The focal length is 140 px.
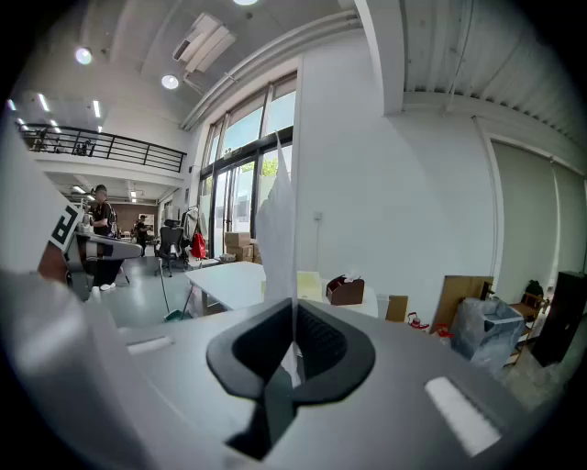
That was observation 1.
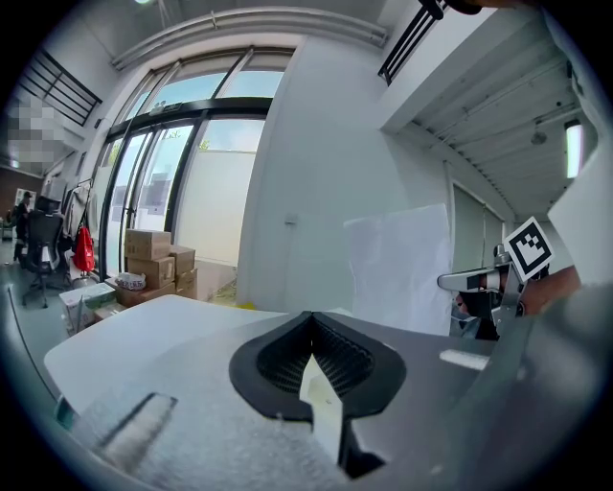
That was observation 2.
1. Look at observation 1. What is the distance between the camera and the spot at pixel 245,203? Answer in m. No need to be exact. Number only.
2.6
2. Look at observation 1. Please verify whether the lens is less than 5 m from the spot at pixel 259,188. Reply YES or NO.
YES
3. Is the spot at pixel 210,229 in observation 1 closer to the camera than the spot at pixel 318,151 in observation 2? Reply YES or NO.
NO
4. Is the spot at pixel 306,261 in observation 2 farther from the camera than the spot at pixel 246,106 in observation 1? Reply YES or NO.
NO
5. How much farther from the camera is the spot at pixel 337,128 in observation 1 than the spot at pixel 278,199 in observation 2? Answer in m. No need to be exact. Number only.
0.3
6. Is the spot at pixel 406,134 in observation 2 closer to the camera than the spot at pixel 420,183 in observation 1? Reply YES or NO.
NO
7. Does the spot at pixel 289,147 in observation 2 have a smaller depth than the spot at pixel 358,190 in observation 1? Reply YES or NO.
YES
